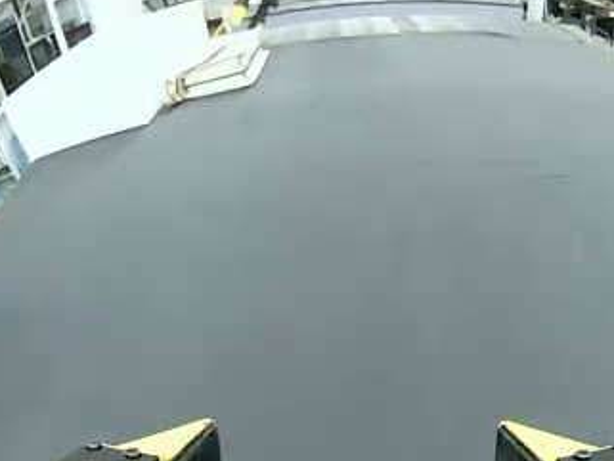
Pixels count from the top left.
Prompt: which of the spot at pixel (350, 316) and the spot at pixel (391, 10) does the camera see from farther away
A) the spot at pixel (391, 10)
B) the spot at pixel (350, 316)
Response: A) the spot at pixel (391, 10)

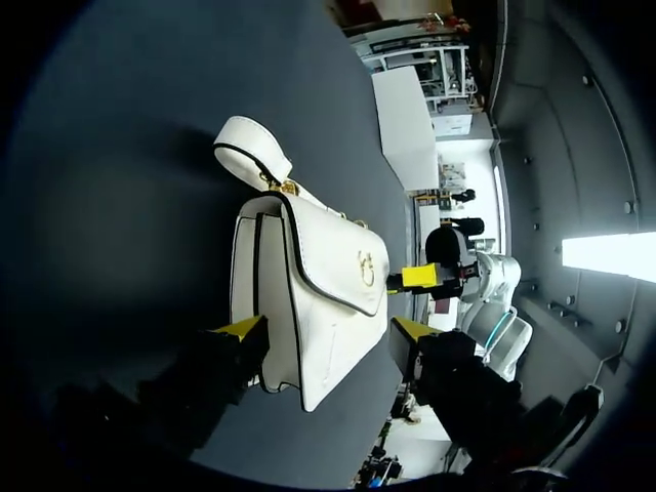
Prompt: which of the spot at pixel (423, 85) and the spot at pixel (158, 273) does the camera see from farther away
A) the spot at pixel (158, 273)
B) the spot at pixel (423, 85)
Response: B) the spot at pixel (423, 85)

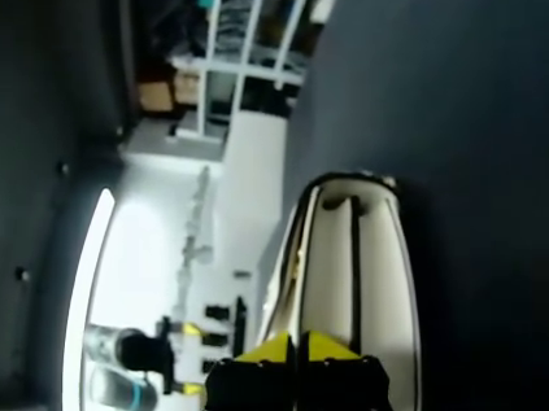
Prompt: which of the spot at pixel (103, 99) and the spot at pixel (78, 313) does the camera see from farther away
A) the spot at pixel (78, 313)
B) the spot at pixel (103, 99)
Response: B) the spot at pixel (103, 99)

